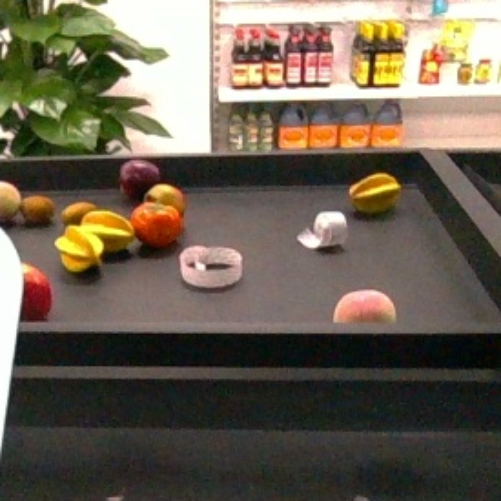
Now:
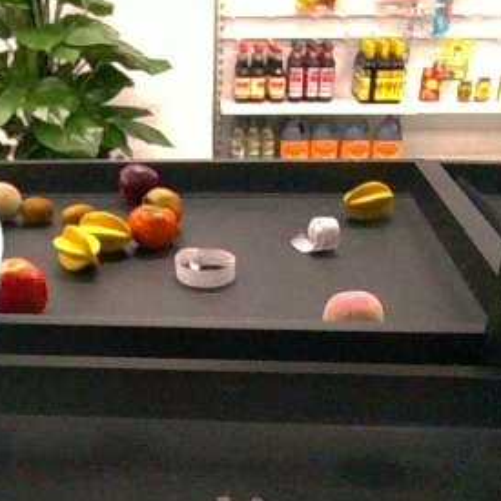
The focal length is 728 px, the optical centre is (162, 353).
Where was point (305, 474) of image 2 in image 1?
[323, 484]
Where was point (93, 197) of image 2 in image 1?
[93, 194]
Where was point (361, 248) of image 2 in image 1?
[368, 243]
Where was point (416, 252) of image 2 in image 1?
[425, 246]
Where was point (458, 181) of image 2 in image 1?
[465, 171]
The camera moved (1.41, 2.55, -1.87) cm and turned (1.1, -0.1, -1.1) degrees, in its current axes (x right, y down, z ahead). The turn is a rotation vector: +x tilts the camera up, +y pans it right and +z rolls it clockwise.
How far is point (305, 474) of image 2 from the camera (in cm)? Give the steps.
Same point in image 1: (323, 484)
Lens distortion: small
With the camera's turn undone = (323, 484) rotated by (-1.1, 0.1, 1.1) degrees = (322, 502)
Parallax in y = 502 - 474 = 28 px
Pixels from centre = 502 - 353 = 149 px
Depth = (focal length × move down - pixels from centre × move ahead) / parallax = (728 × 2.55 - 149 × (-1.87)) / 28 = (1856.4 - (-278.63)) / 28 = 2135.03 / 28 = 76.3 cm
